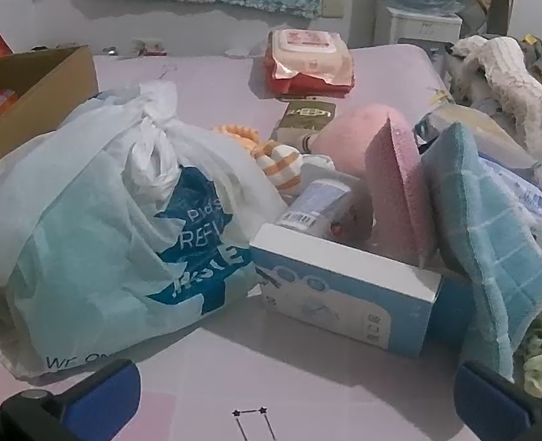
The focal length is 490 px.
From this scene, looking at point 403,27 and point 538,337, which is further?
point 403,27

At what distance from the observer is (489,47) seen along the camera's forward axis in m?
0.583

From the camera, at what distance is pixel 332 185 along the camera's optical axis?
1.194 ft

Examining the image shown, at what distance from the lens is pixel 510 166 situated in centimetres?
40.2

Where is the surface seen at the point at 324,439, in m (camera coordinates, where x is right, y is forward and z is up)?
(0.029, 0.253, -0.121)

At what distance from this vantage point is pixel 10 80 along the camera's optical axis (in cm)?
47.0

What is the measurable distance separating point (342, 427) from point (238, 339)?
90 millimetres

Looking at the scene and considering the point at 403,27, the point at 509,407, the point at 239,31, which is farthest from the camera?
the point at 239,31

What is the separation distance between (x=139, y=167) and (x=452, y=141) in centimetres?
17.9

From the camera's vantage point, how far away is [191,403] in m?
0.273

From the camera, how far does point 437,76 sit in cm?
68.1

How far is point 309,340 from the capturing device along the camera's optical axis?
0.310m

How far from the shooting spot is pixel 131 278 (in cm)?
27.5

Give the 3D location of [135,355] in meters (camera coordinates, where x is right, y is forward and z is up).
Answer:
(-0.087, 0.300, -0.085)

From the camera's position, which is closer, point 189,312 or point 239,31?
point 189,312

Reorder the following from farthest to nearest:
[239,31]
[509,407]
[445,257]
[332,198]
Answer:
[239,31]
[332,198]
[445,257]
[509,407]

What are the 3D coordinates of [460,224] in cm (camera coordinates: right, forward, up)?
(9.7, 24.1, -0.1)

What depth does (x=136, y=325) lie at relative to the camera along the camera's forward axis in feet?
0.895

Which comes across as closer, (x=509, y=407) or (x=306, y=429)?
(x=509, y=407)

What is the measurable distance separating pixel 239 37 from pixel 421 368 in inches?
67.95

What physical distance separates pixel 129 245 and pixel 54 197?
0.174ft

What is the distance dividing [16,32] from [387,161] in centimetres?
185.0

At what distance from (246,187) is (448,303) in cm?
15.6
